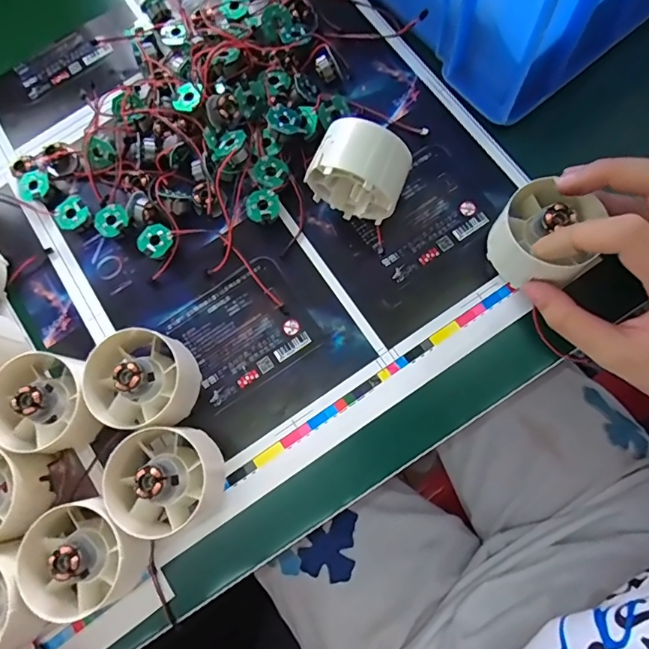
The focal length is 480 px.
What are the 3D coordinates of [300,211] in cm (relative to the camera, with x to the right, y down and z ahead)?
(-1.5, -7.0, 29.9)

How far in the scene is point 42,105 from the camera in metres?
0.339

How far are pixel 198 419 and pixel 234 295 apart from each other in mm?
75

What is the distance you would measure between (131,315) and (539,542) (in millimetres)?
349

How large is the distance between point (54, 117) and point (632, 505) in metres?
0.518

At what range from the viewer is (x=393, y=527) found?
418 mm

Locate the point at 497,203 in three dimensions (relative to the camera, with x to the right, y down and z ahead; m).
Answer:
(0.103, -0.072, 0.288)

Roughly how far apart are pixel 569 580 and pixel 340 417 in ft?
0.744

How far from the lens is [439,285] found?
28.4cm

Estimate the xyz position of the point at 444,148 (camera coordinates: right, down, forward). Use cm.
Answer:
(7.5, -11.1, 30.4)

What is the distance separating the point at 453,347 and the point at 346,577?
239mm

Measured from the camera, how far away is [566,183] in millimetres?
233

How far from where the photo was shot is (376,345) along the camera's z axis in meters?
0.277

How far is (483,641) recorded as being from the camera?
34.1 cm

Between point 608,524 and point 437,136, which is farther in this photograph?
point 608,524

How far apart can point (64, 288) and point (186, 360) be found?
0.101 metres

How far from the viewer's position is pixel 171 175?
12.18 inches

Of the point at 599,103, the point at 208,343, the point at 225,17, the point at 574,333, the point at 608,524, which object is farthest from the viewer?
the point at 599,103

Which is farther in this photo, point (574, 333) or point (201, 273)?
point (201, 273)

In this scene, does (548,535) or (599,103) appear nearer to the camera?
(548,535)

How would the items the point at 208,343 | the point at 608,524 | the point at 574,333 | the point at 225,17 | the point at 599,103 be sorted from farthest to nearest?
the point at 599,103 > the point at 608,524 > the point at 225,17 > the point at 208,343 > the point at 574,333

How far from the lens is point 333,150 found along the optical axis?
0.255 metres

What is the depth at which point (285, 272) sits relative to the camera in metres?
0.293
